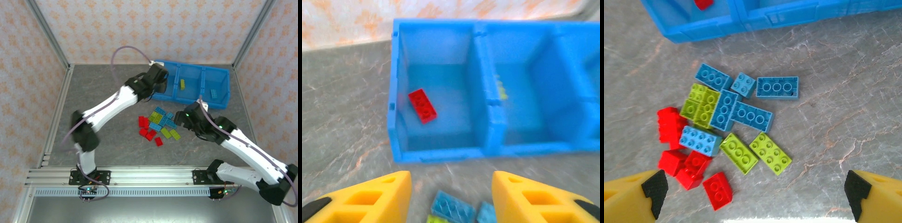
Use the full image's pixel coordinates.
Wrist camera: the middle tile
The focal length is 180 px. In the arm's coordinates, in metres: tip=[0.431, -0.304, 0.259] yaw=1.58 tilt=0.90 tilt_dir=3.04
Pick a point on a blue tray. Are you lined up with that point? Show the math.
Blue tray: at (441, 153)
Spot straight below the gripper: (433, 192)
Error right in the image ≈ 0.009 m
Error up in the image ≈ 0.055 m
Image right, in the arm's axes = (cos(yaw), sin(yaw)) = (cos(1.58), sin(1.58)) = (-0.009, 1.000)
Image up, in the arm's axes = (-sin(yaw), cos(yaw)) = (-1.000, -0.009)
Move = error right × image right + error up × image up = 0.009 × (-0.009, 1.000) + 0.055 × (-1.000, -0.009) = (-0.055, 0.009) m
Target = tip + move = (0.431, -0.304) + (-0.055, 0.009) = (0.376, -0.295) m
Length of the move = √((-0.055)² + 0.009²) = 0.056 m
Lined up (within 0.02 m)? 0.056 ≥ 0.02, so no
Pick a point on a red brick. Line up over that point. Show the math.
Red brick: at (422, 106)
Spot straight below the gripper: (433, 192)
Error right in the image ≈ -0.028 m
Error up in the image ≈ 0.152 m
Image right, in the arm's axes = (cos(yaw), sin(yaw)) = (cos(1.58), sin(1.58)) = (-0.009, 1.000)
Image up, in the arm's axes = (-sin(yaw), cos(yaw)) = (-1.000, -0.009)
Move = error right × image right + error up × image up = -0.028 × (-0.009, 1.000) + 0.152 × (-1.000, -0.009) = (-0.152, -0.029) m
Target = tip + move = (0.431, -0.304) + (-0.152, -0.029) = (0.279, -0.333) m
Length of the move = √((-0.152)² + (-0.029)²) = 0.155 m
Already lined up (within 0.02 m)? 0.155 ≥ 0.02, so no
